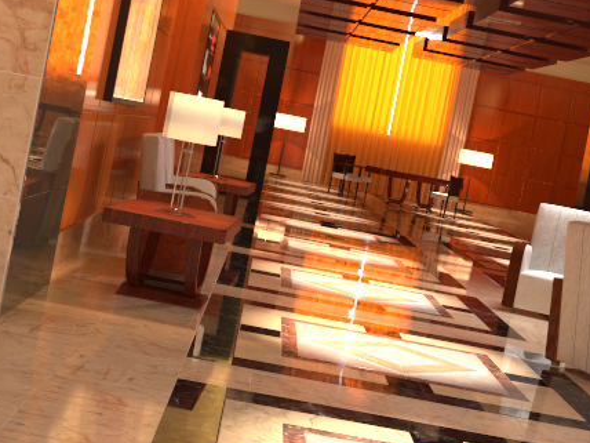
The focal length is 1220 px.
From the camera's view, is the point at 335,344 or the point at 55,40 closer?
the point at 55,40

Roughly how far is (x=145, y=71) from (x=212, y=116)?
9.34 feet

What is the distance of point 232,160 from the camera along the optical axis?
3034cm

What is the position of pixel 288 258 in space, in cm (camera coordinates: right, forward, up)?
(-6, 1138, -34)

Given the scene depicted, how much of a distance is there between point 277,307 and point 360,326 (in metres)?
0.58

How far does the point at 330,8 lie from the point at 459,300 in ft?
34.5

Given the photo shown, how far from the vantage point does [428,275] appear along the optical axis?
12337 millimetres

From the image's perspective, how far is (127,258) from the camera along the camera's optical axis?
24.1ft

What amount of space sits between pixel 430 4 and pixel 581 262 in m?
10.0

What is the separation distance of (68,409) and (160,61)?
7.36m

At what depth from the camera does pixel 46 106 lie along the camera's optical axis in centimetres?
616

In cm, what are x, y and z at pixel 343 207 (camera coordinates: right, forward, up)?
(87, 2164, 25)

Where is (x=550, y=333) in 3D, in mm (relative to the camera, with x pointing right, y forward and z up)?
(1653, 7882, -720)

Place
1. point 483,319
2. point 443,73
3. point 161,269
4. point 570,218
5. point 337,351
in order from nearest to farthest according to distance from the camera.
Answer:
point 337,351 < point 161,269 < point 483,319 < point 570,218 < point 443,73

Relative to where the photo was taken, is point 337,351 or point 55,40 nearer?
point 55,40

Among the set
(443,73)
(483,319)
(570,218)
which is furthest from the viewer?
(443,73)

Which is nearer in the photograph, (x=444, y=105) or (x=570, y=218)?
(x=570, y=218)

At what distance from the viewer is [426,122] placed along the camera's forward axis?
30.2 meters

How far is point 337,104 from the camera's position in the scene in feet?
99.0

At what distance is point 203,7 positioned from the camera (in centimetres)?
1374

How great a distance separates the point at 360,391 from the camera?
5.96m

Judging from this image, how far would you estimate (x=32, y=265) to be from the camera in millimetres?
6679

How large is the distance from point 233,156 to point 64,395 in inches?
1008
